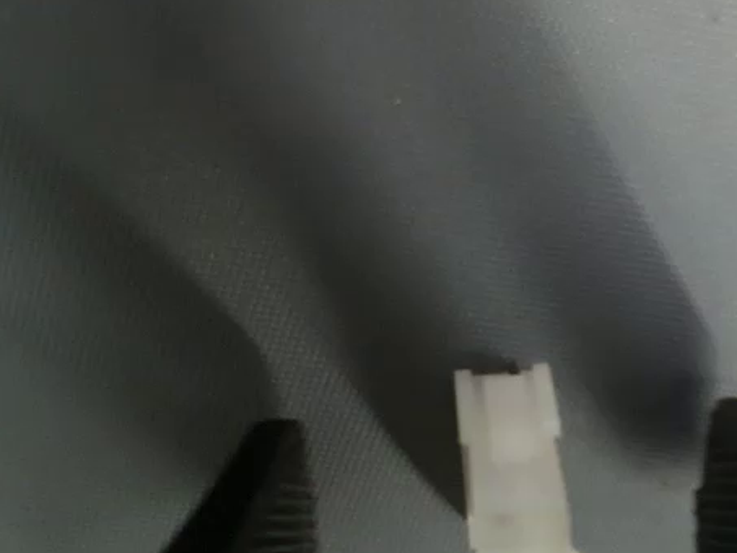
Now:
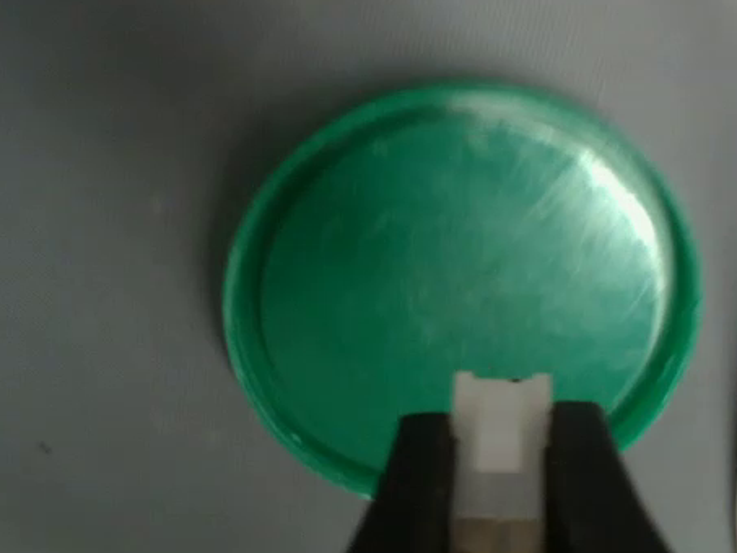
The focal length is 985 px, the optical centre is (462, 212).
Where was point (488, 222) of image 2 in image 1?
out of view
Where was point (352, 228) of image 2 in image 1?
out of view
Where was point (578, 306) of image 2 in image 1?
out of view
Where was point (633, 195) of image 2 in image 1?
out of view
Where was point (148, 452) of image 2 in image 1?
out of view
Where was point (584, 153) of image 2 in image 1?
out of view
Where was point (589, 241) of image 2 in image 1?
out of view
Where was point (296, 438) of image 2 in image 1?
out of view
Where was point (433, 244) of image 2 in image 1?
out of view
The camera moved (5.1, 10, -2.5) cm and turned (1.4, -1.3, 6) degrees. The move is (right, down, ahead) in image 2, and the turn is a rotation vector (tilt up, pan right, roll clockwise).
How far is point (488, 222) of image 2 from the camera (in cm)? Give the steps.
Match in image 1: out of view, so can't triangulate
Depth by eye ≈ 17.7 cm
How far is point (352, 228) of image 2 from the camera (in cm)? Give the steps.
Match in image 1: out of view, so can't triangulate
Depth by eye ≈ 17.6 cm
